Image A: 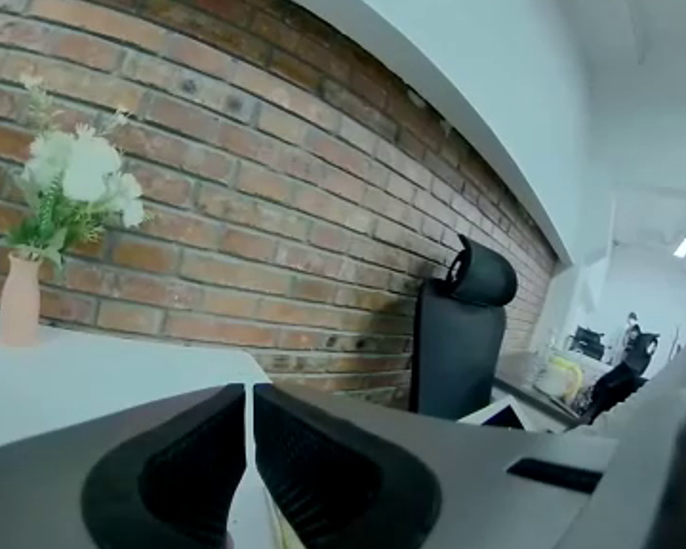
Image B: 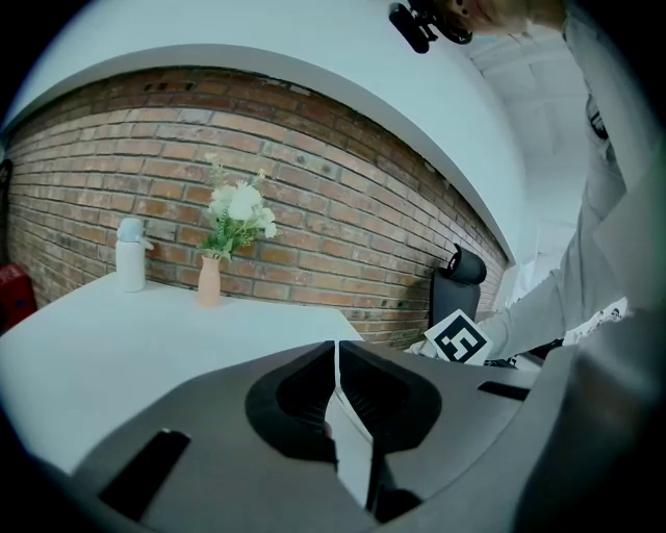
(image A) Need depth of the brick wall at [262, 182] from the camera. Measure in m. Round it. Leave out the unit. 0.49
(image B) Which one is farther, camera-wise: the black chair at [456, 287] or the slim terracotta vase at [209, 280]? black chair
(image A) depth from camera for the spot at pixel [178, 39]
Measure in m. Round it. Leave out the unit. 0.32
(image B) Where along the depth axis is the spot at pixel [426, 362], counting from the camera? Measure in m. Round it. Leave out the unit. 0.06
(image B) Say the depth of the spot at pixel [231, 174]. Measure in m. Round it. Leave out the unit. 0.35
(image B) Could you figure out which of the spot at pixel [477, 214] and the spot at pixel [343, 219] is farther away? spot at pixel [477, 214]
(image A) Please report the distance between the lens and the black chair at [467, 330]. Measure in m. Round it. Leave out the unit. 0.84
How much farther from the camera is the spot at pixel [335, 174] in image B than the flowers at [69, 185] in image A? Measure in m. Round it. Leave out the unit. 0.30
